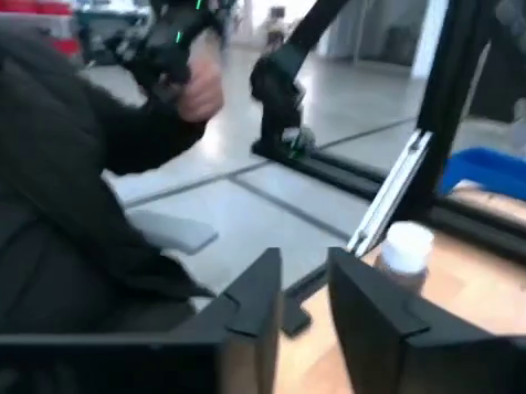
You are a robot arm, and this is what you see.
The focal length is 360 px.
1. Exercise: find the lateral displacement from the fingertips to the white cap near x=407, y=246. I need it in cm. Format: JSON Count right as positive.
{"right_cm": 7.4}
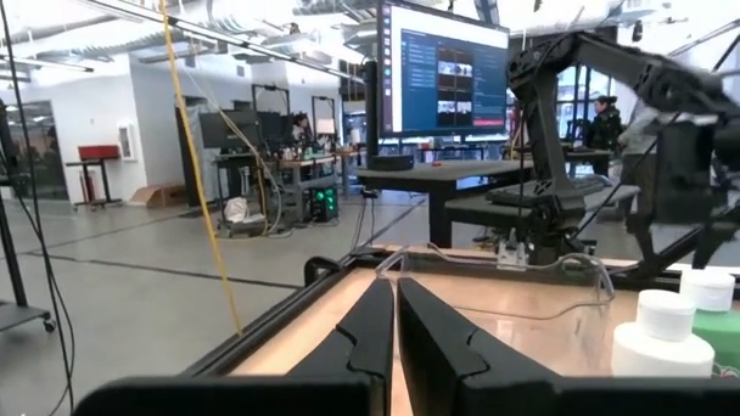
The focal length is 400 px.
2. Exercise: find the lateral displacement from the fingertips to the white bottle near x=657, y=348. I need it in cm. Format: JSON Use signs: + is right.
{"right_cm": 17.2}
